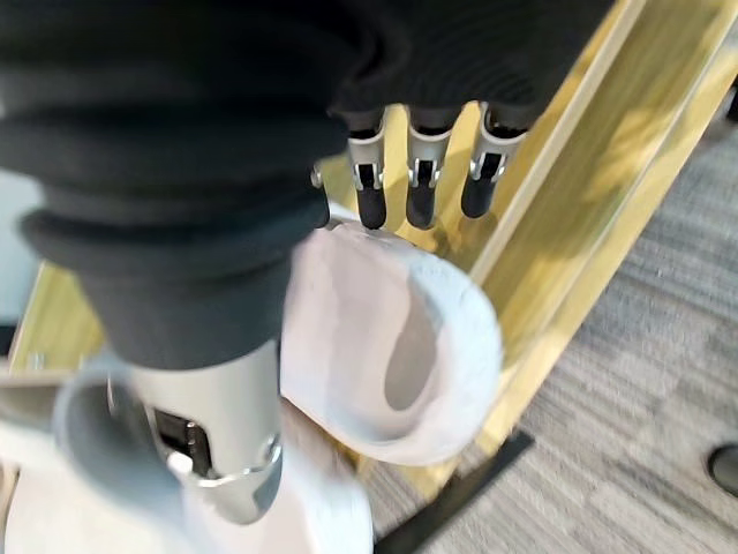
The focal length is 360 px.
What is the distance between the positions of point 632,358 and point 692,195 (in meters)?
0.224

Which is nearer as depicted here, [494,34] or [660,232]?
[494,34]

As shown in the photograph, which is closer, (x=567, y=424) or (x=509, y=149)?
(x=509, y=149)

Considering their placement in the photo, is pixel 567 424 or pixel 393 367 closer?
pixel 393 367

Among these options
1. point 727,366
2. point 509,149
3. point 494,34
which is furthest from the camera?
point 727,366

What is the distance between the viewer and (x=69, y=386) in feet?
0.326

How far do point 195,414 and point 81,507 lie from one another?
0.132 metres

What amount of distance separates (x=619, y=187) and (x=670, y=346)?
43.3cm

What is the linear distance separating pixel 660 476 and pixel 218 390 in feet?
1.974

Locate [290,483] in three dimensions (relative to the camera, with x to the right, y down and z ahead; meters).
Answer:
(-0.023, 0.071, 0.135)

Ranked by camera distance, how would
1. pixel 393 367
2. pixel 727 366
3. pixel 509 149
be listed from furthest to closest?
pixel 727 366
pixel 393 367
pixel 509 149

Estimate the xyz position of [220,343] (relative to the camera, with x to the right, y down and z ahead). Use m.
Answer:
(-0.020, 0.008, 0.056)

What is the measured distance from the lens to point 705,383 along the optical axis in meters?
0.436

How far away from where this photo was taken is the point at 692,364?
17.53 inches

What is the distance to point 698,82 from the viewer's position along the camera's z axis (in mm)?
139

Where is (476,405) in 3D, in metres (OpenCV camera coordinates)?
(0.041, 0.038, 0.120)

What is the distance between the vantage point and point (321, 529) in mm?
138

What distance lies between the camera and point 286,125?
4.5 cm

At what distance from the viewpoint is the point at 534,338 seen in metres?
0.177

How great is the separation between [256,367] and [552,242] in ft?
0.541

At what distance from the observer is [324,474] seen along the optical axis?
16.9cm

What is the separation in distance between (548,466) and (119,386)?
1.906 feet

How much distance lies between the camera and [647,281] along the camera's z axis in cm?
48.0
